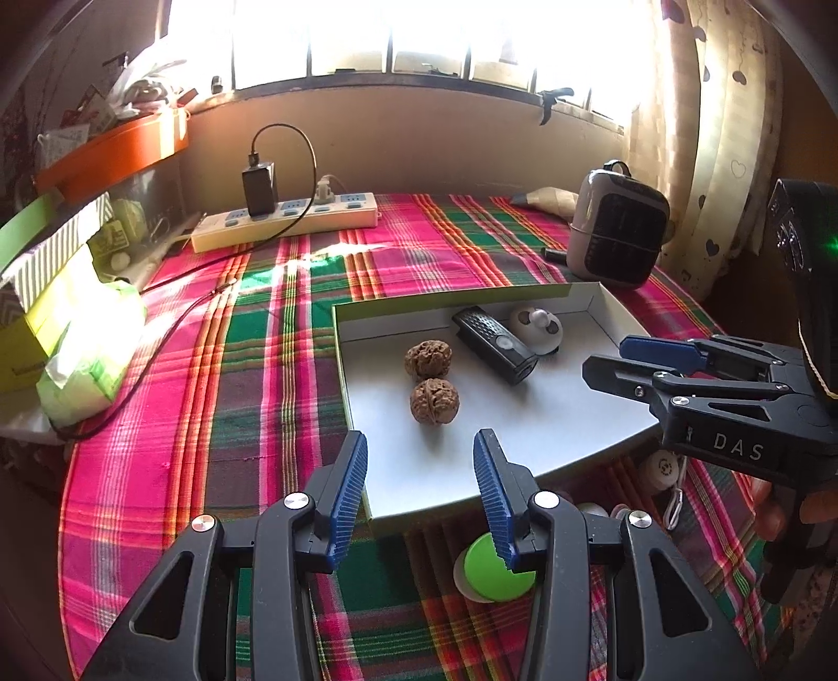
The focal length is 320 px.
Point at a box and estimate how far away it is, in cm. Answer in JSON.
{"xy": [551, 424], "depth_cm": 19.8}
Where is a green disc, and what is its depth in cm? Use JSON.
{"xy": [487, 573], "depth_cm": 11.0}
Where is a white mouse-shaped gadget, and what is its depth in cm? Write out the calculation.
Position in the image: (539, 329)
Edge pixels: (515, 309), (559, 346)
Size in the image = sqrt((559 - 515)^2 + (346 - 309)^2) = 57 px
True size: about 4.5 cm
Distance from the camera = focal length * true size / size in the image = 320 * 4.5 / 57 = 25.3 cm
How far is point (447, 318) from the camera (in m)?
0.25
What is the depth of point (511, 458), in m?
0.18
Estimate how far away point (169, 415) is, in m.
0.18
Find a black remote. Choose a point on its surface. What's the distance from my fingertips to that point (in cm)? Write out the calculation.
Where the fingertips would meet: pixel (418, 440), depth: about 13.1 cm
Black remote: pixel (481, 332), depth: about 22.1 cm
Ahead = object depth - fingertip depth = 22.1 - 13.1 = 9.0 cm
Right of the fingertips: about 4.4 cm
Down from the fingertips: about -5.2 cm
Distance = sqrt(ahead^2 + right^2 + down^2) = sqrt(9.0^2 + 4.4^2 + (-5.2)^2) = 11.3 cm
